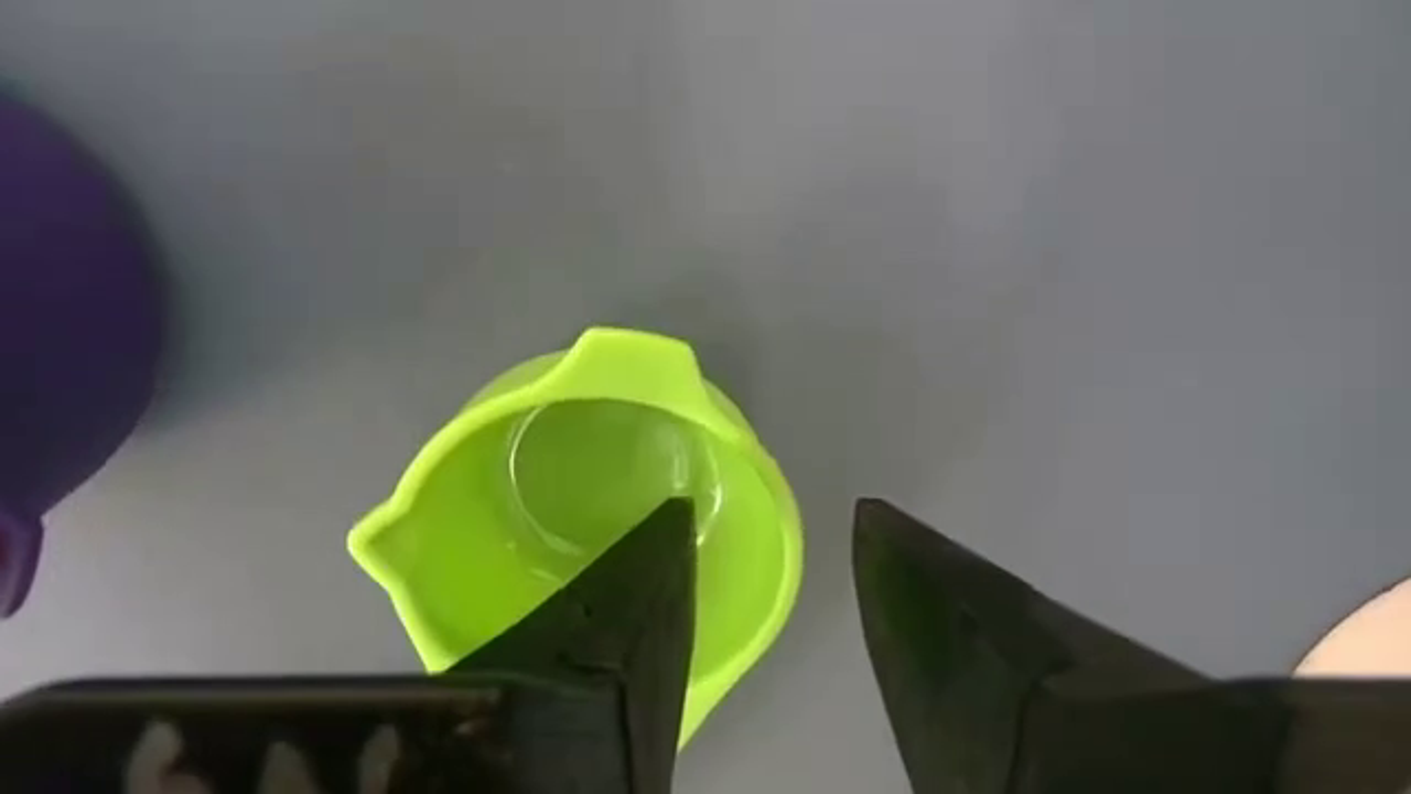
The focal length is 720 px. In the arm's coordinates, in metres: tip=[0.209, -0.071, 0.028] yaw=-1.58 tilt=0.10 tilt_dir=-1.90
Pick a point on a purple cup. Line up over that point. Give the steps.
Purple cup: at (80, 294)
Going straight down, the gripper lands at: (774, 516)
Gap right in the image ≈ -0.100 m
Gap up in the image ≈ 0.036 m
Image right, in the arm's axes = (cos(yaw), sin(yaw)) = (cos(-1.58), sin(-1.58)) = (-0.009, -1.000)
Image up, in the arm's axes = (-sin(yaw), cos(yaw)) = (1.000, -0.009)
Move = gap right × image right + gap up × image up = -0.100 × (-0.009, -1.000) + 0.036 × (1.000, -0.009) = (0.037, 0.100) m
Target = tip + move = (0.209, -0.071) + (0.037, 0.100) = (0.246, 0.029) m
Length of the move = √(0.037² + 0.100²) = 0.107 m
Already lined up (within 0.02 m)? 0.107 ≥ 0.02, so no
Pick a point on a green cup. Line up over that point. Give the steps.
Green cup: at (600, 431)
Going straight down, the gripper lands at: (774, 516)
Gap right in the image ≈ -0.029 m
Gap up in the image ≈ 0.004 m
Image right, in the arm's axes = (cos(yaw), sin(yaw)) = (cos(-1.58), sin(-1.58)) = (-0.009, -1.000)
Image up, in the arm's axes = (-sin(yaw), cos(yaw)) = (1.000, -0.009)
Move = gap right × image right + gap up × image up = -0.029 × (-0.009, -1.000) + 0.004 × (1.000, -0.009) = (0.004, 0.029) m
Target = tip + move = (0.209, -0.071) + (0.004, 0.029) = (0.213, -0.042) m
Length of the move = √(0.004² + 0.029²) = 0.029 m
Already lined up (within 0.02 m)? 0.029 ≥ 0.02, so no
